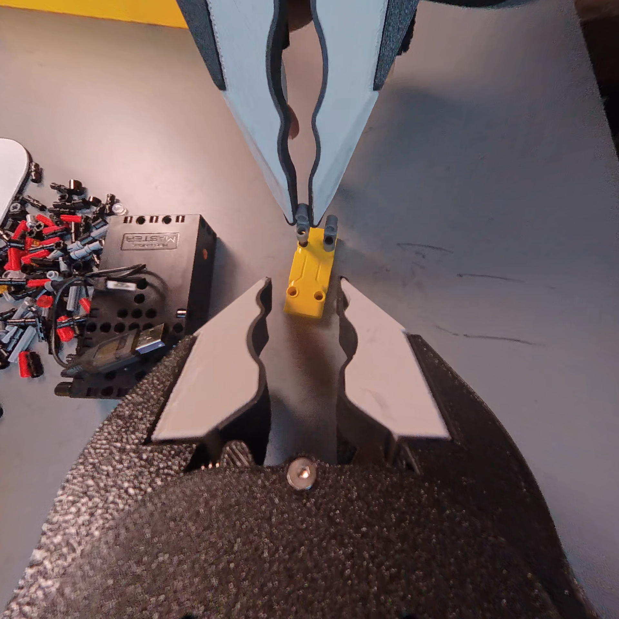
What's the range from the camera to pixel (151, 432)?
It's roughly 0.064 meters from the lens.
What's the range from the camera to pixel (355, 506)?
It's roughly 0.048 meters from the lens.
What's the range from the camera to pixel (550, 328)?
It's roughly 0.147 meters from the lens.
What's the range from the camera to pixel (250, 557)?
It's roughly 0.042 meters from the lens.
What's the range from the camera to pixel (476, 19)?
It's roughly 0.207 meters from the lens.
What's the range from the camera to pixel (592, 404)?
It's roughly 0.136 meters from the lens.
